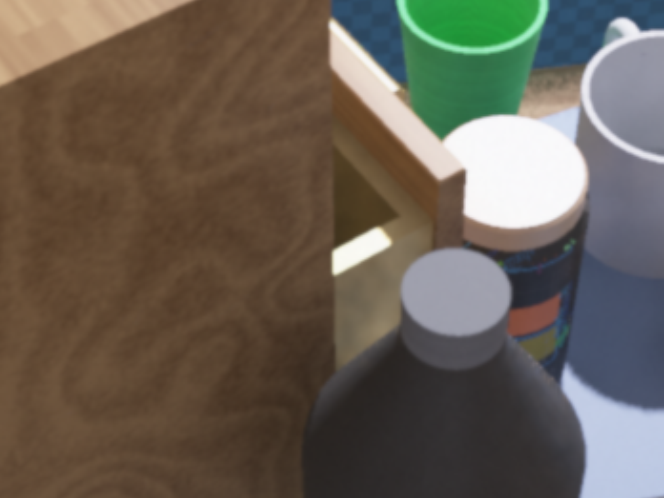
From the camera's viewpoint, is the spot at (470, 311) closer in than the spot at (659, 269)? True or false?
true
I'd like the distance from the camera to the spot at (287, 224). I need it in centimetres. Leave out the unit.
50.4
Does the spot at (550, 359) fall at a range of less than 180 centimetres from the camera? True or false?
true
